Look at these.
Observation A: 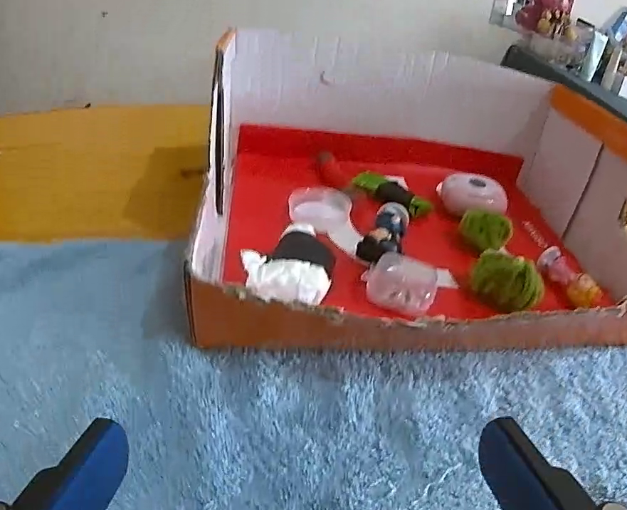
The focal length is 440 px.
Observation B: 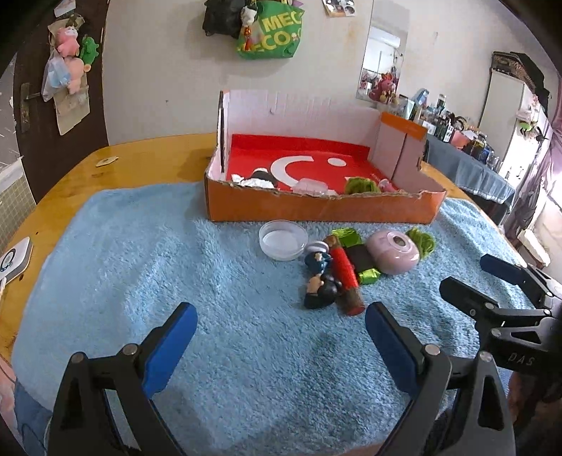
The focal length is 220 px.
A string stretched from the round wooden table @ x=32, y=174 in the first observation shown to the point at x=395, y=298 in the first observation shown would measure 31.6 centimetres.
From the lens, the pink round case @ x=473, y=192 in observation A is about 30.3 centimetres away.
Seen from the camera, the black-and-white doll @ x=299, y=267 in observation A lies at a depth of 20.0 centimetres.
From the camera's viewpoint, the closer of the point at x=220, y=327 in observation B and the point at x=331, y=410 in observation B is the point at x=331, y=410 in observation B.
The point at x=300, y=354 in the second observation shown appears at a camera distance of 11.5 centimetres.
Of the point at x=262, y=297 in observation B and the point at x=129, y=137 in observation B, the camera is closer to the point at x=262, y=297 in observation B.
